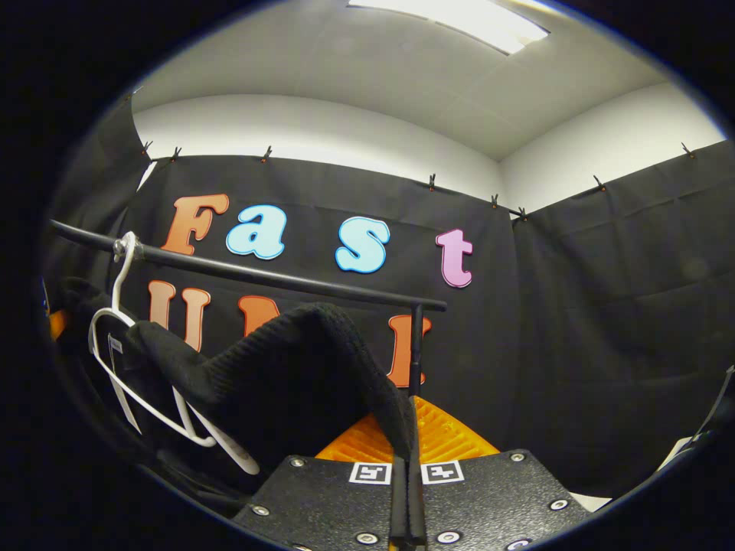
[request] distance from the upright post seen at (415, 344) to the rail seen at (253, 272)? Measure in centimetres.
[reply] 25 centimetres
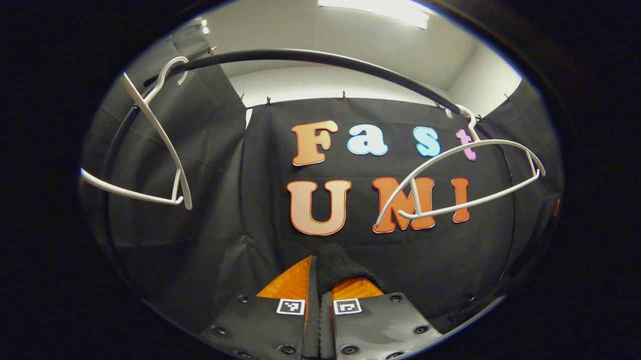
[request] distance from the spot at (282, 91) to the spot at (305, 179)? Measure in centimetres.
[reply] 99 centimetres
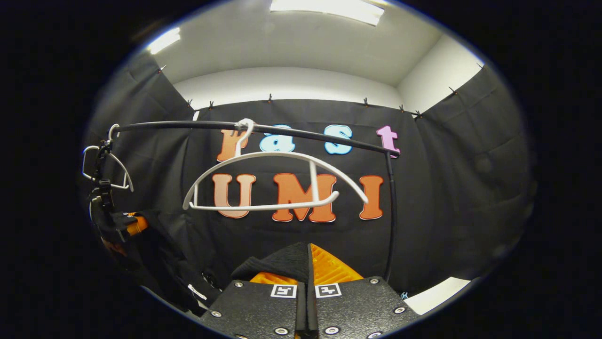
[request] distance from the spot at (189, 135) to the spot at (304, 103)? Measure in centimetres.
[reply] 96 centimetres
